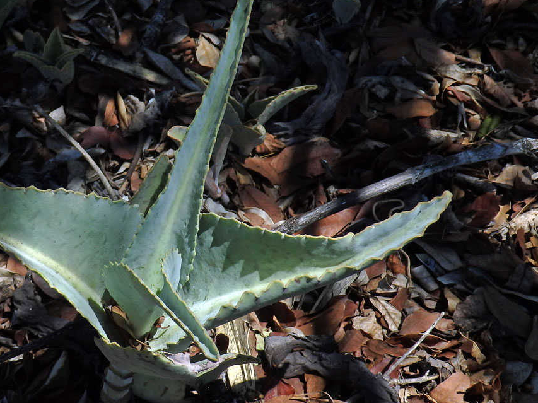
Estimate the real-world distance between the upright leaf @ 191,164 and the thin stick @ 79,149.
12.2 inches
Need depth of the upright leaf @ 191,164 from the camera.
24.6 inches
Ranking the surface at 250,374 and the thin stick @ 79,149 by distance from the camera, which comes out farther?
the thin stick @ 79,149
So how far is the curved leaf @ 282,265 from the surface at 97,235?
5.6 inches
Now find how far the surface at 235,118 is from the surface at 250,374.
10.0 inches
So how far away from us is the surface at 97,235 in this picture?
25.5 inches
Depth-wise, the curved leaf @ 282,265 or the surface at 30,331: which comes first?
the curved leaf @ 282,265
